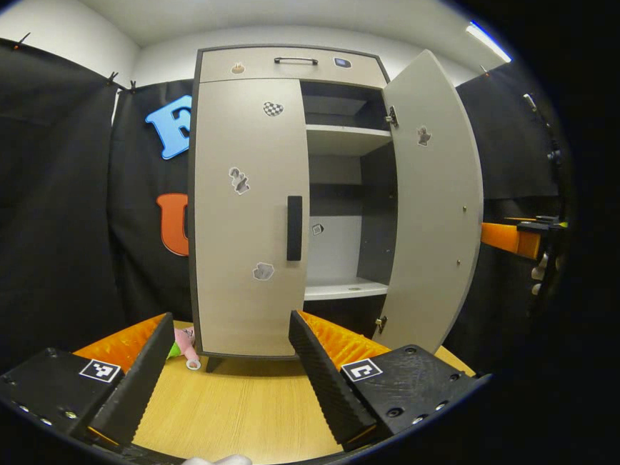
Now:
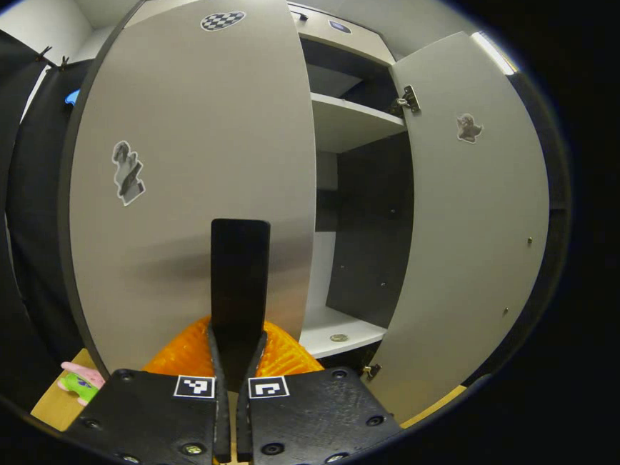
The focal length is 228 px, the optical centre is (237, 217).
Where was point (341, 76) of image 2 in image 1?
[351, 101]
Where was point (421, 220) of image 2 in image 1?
[402, 202]
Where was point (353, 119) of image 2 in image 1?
[357, 136]
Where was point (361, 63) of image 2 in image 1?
[359, 91]
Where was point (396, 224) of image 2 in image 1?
[391, 206]
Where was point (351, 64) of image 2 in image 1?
[353, 93]
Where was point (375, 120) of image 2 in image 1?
[370, 135]
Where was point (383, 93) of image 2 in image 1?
[380, 111]
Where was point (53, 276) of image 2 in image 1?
[147, 255]
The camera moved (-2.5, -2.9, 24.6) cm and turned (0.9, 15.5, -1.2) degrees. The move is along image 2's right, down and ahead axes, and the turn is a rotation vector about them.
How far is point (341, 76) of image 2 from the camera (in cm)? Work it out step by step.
In image 1: (351, 101)
Lens distortion: too large to triangulate
Depth ≈ 34.6 cm
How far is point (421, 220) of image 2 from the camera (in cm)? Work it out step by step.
In image 1: (402, 202)
Lens distortion: too large to triangulate
Depth ≈ 26.1 cm
